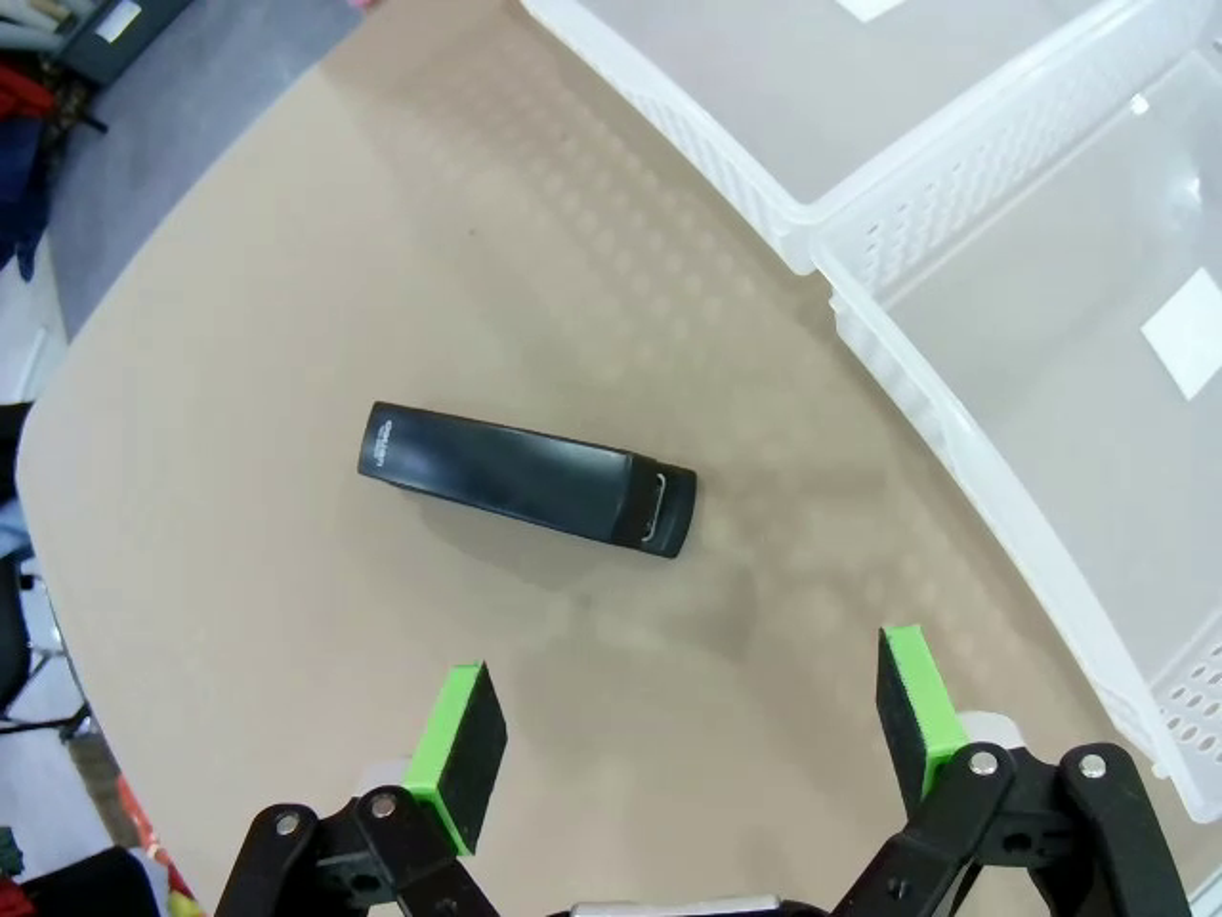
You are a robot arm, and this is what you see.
[request] open gripper how much for the stapler?
1. 5.1 cm 2. 9.6 cm 3. 2.7 cm
[reply] 3
[request] Sanity check: how long is the stapler really?
1. 19.8 cm 2. 12.0 cm
[reply] 2
[request] Along the viewing direction, how far away is the stapler?
1. 20.8 cm 2. 35.1 cm 3. 100.0 cm 4. 59.3 cm
[reply] 1
